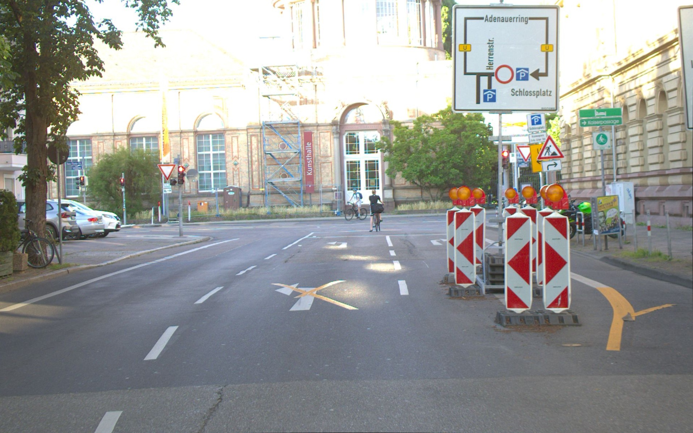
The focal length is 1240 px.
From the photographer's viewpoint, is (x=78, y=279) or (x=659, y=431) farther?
(x=78, y=279)

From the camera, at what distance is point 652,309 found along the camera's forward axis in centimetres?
1527

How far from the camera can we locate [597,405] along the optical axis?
860 centimetres

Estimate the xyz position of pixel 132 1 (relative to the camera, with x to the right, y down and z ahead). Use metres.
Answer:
(-5.58, -5.51, 32.62)

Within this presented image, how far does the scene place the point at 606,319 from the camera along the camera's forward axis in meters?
14.0

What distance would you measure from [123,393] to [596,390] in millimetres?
3622

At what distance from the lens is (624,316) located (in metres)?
14.5

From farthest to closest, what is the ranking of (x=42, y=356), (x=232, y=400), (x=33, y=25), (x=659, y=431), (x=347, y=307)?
(x=33, y=25), (x=347, y=307), (x=42, y=356), (x=232, y=400), (x=659, y=431)

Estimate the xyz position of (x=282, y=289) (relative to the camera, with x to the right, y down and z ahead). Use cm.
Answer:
(-98, 121, 1961)

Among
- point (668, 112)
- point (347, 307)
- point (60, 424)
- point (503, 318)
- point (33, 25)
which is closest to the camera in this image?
point (60, 424)

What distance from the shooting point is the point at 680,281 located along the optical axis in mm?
19656

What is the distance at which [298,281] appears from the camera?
21042mm

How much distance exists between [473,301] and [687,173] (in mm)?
22247

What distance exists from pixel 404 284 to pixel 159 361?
28.0 feet

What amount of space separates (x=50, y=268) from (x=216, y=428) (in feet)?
67.2

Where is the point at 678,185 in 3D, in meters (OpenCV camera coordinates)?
(10.76, -0.84, 39.86)

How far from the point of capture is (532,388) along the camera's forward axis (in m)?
9.39

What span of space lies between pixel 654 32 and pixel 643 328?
1232 inches

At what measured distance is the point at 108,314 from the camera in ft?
54.4

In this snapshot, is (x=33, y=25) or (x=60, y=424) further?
(x=33, y=25)

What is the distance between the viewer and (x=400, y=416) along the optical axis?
27.6ft

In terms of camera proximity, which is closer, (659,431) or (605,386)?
(659,431)

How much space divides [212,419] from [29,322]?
877cm
